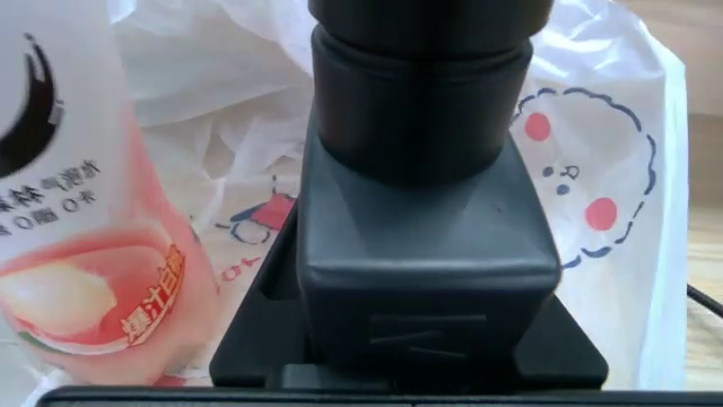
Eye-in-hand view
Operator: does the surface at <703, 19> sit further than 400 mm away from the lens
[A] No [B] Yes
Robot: [A]
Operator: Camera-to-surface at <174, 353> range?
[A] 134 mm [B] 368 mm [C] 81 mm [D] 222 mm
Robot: [A]
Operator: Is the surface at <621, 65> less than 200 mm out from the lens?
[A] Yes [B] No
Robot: [A]
